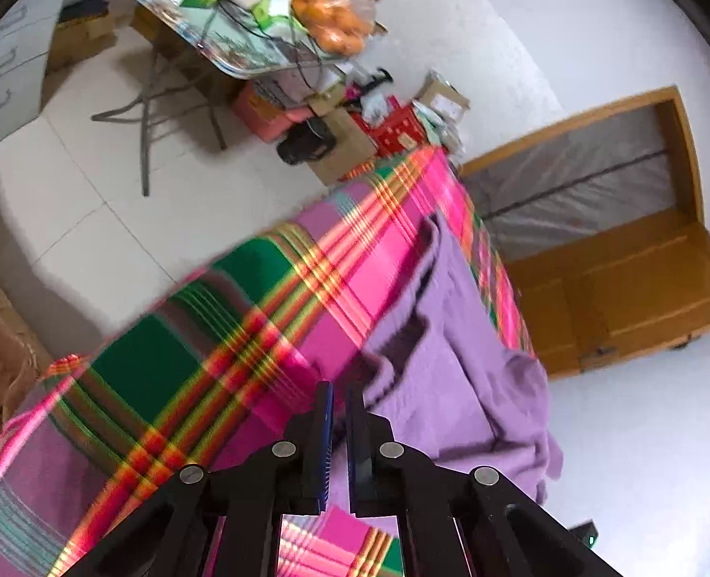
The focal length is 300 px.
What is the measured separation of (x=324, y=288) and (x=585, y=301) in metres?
1.55

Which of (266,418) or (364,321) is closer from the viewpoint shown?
(266,418)

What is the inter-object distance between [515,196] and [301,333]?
1891mm

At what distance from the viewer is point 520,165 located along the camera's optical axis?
148.6cm

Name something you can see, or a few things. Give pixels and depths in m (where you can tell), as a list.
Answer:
- wooden door [639, 294]
- folding table [229, 49]
- purple fleece garment [443, 376]: 0.233 m

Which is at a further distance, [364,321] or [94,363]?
[364,321]

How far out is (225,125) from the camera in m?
1.04

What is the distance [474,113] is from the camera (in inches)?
46.92

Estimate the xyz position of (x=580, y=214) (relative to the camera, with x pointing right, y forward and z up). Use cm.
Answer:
(144.6, 149.5, 50.3)

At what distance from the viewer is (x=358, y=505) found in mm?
62

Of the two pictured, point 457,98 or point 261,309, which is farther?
point 457,98

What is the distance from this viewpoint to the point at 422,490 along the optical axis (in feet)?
0.20

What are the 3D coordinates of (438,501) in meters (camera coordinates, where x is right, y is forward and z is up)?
(0.020, 0.055, -0.049)

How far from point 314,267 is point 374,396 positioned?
0.08 m

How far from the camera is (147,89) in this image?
56.0 centimetres

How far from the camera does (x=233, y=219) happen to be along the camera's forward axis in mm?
962

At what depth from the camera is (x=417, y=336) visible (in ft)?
0.70

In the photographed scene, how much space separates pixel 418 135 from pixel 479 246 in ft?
2.79
